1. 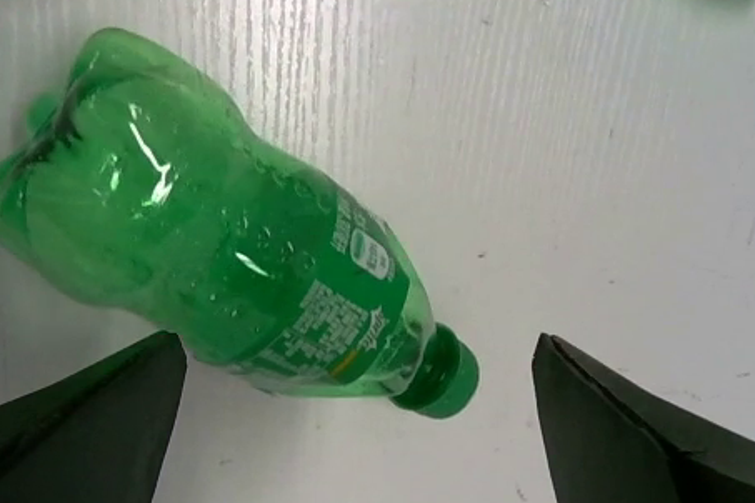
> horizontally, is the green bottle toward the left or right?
left
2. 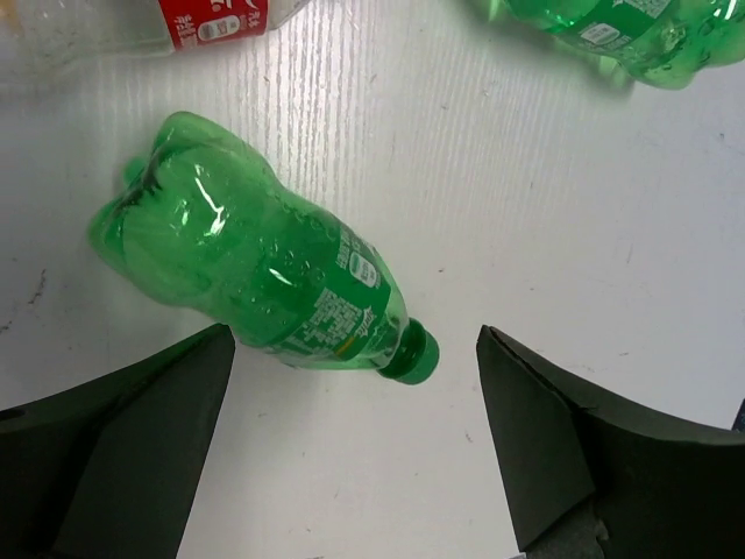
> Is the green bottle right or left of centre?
left
